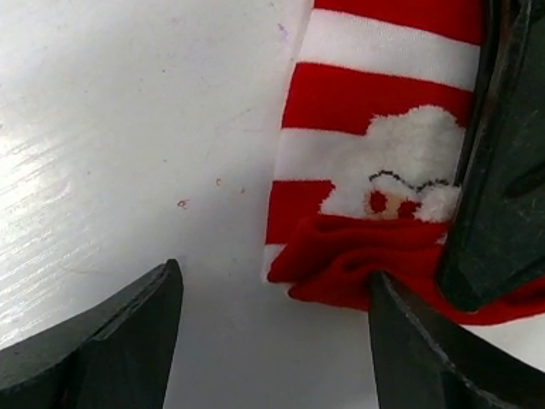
**Please estimate how far the fabric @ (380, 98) lies ahead of the gripper tips along its pointing axis. I need it in cm. Leave out the unit.**
5.3

**Left or right: where is the fabric relative to the jaws?**
right

